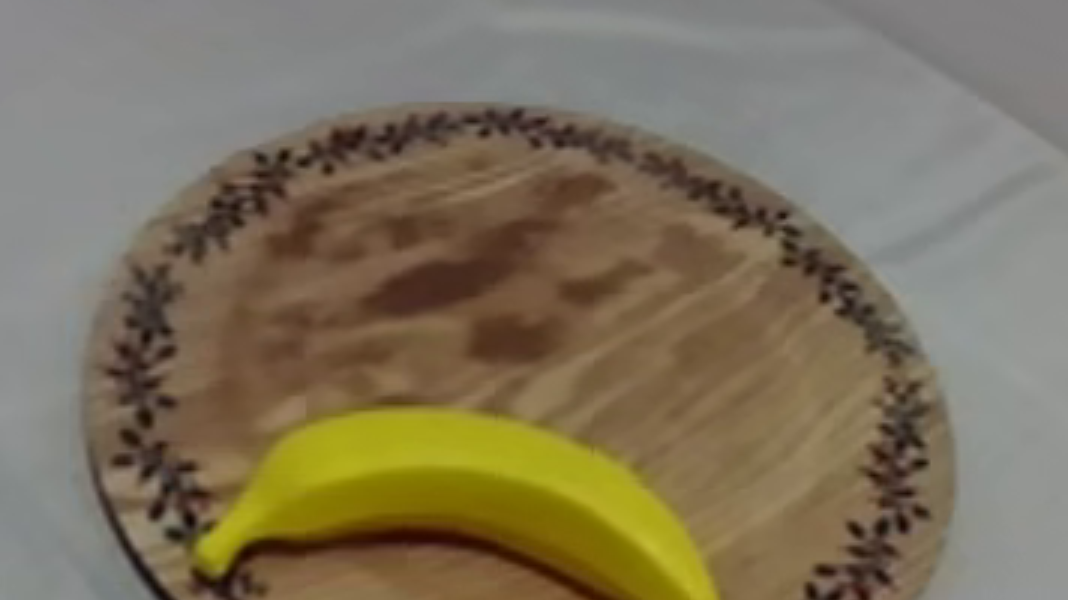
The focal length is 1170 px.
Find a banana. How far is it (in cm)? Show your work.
Location: (463, 472)
Opposite edges: (250, 483), (691, 538)
Size in pixels = √((691 − 250)² + (538 − 483)²) = 444 px
Real size ≈ 12.7 cm
Depth = focal length × real size / size in pixels = 1170 × 12.7 / 444 = 33.5 cm
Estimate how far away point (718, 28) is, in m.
0.60
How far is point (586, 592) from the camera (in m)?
0.34
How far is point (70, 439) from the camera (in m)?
0.33
